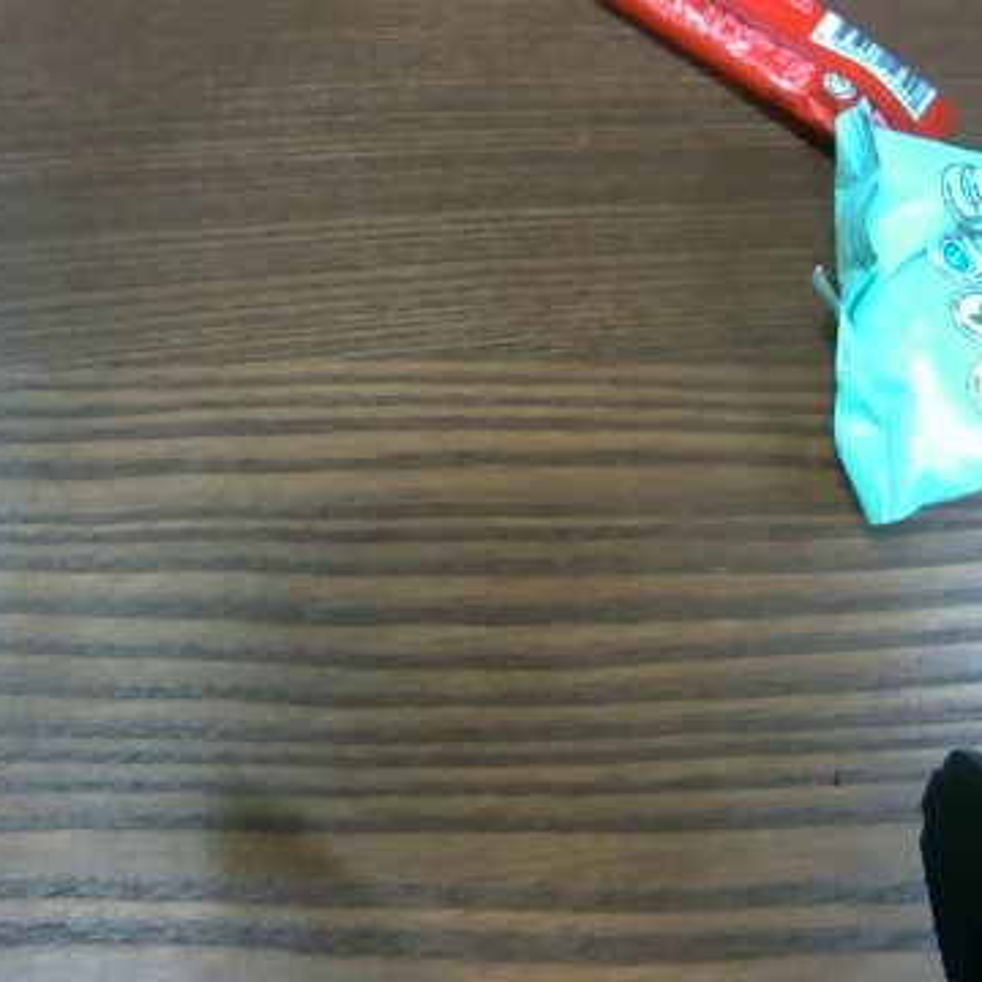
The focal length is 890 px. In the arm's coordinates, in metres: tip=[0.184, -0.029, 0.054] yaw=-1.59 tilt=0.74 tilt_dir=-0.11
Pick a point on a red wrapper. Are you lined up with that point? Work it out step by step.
Red wrapper: pixel (781, 45)
Spot straight below the gripper: (427, 781)
Offset right in the picture ≈ 0.078 m
Offset up in the picture ≈ 0.165 m
Picture right, in the arm's axes = (cos(yaw), sin(yaw)) = (cos(-1.59), sin(-1.59)) = (-0.019, -1.000)
Picture up, in the arm's axes = (-sin(yaw), cos(yaw)) = (1.000, -0.019)
Move = offset right · picture right + offset up · picture up = 0.078 · (-0.019, -1.000) + 0.165 · (1.000, -0.019) = (0.164, -0.081) m
Target = tip + move = (0.184, -0.029) + (0.164, -0.081) = (0.348, -0.110) m
Distance to move = √(0.164² + (-0.081)²) = 0.183 m
Lined up (within 0.02 m)? 0.183 ≥ 0.02, so no
